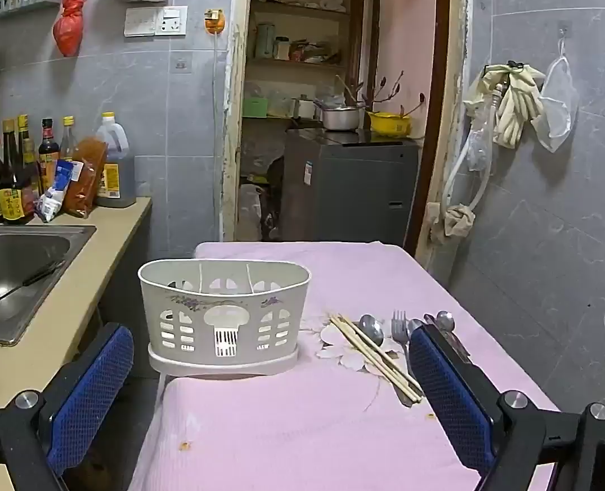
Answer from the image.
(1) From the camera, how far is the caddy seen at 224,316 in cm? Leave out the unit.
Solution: 34.9
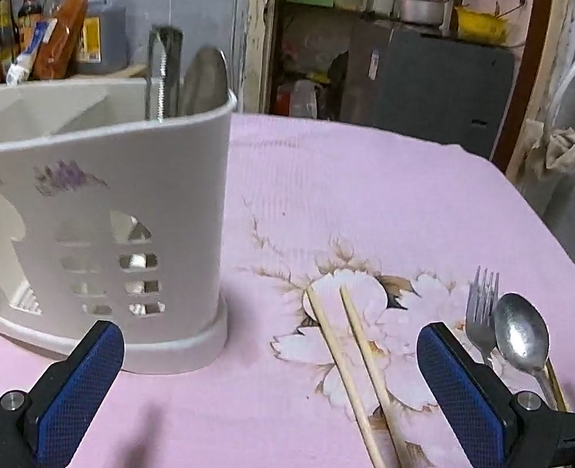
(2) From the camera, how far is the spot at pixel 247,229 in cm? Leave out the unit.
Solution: 26.2
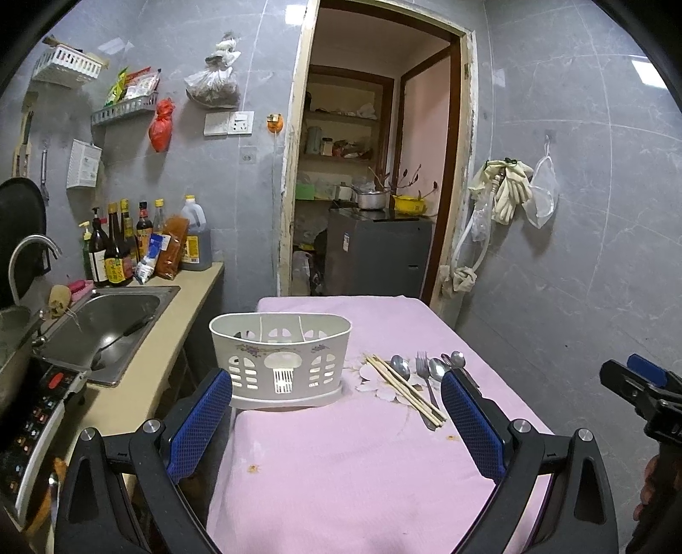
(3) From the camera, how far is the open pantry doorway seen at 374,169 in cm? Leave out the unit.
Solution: 206.6
